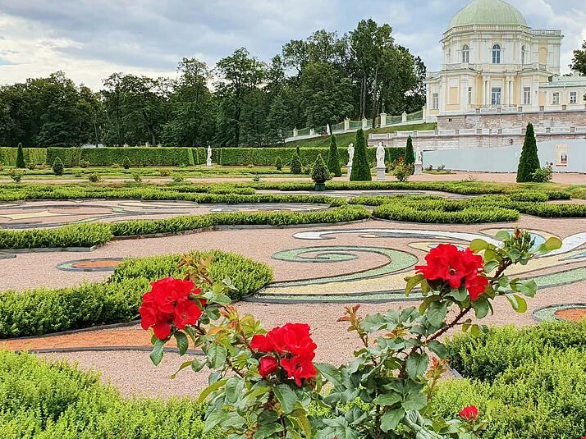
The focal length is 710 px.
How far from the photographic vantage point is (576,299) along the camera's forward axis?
26.0 feet

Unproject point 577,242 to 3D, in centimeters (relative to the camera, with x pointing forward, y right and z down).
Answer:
(1222, 508, 40)

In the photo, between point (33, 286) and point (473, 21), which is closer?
point (33, 286)

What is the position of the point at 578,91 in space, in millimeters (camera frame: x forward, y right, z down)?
(73374, 30216, -13619)

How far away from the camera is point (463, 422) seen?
7.45 feet

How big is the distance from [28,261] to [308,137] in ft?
209

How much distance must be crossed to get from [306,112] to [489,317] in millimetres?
63964

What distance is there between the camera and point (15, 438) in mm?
3721

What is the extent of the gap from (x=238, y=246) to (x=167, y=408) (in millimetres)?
8542

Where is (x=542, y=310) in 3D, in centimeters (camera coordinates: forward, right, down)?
(737, 269, 98)

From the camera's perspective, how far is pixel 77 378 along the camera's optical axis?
15.5 ft

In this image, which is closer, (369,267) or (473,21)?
(369,267)

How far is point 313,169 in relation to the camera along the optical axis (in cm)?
2902

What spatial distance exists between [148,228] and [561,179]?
24742 mm

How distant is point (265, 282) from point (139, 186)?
18744 millimetres

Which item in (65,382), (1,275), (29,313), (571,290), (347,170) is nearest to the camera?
(65,382)

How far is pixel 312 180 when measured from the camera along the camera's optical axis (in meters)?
29.9

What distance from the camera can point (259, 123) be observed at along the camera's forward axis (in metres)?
70.5

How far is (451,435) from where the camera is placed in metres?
2.51

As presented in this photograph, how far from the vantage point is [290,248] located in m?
12.3

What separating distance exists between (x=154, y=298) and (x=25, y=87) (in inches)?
2839

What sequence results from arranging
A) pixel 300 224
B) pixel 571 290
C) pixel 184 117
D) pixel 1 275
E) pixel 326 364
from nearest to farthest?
pixel 326 364 → pixel 571 290 → pixel 1 275 → pixel 300 224 → pixel 184 117

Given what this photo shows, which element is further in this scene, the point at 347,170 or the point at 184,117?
the point at 184,117
